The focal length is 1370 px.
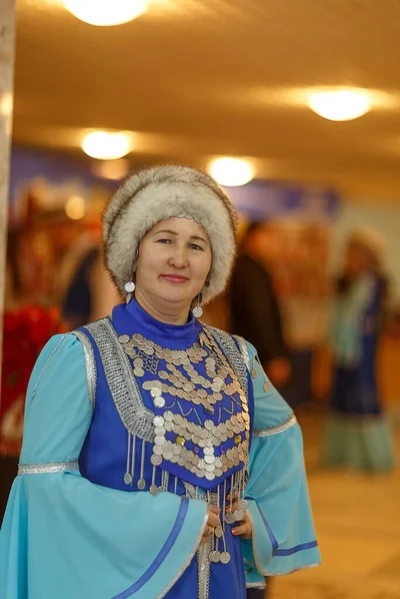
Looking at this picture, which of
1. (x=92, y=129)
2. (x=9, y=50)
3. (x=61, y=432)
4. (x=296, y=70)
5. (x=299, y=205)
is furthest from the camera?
(x=299, y=205)

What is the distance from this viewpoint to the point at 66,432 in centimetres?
309

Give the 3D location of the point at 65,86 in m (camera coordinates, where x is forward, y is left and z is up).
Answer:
(8.01, 0.78, 1.24)

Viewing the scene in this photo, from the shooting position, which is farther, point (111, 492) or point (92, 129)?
point (92, 129)

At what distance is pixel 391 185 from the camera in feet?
51.6

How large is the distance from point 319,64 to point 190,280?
12.3ft

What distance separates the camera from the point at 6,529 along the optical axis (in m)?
3.22

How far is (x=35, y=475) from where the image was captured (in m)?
3.11

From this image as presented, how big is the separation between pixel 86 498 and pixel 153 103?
5.93 m

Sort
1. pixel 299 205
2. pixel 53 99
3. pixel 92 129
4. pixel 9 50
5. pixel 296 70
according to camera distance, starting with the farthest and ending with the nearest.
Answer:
1. pixel 299 205
2. pixel 92 129
3. pixel 53 99
4. pixel 296 70
5. pixel 9 50

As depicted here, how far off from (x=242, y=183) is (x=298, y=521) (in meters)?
11.5

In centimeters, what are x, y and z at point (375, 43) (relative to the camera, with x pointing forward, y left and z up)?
(632, -81, 118)

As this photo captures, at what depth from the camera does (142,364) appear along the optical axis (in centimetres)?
328

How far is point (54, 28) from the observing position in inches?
242

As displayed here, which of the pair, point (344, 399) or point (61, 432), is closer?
point (61, 432)

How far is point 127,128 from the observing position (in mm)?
10167

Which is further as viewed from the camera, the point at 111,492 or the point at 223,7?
the point at 223,7

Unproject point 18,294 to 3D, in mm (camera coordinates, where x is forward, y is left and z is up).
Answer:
(12222, 1614, 49)

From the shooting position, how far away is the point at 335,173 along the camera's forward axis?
1429 centimetres

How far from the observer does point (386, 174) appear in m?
14.2

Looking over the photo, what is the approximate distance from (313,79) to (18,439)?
9.22 feet

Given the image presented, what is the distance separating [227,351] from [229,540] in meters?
0.51

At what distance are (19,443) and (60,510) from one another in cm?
268
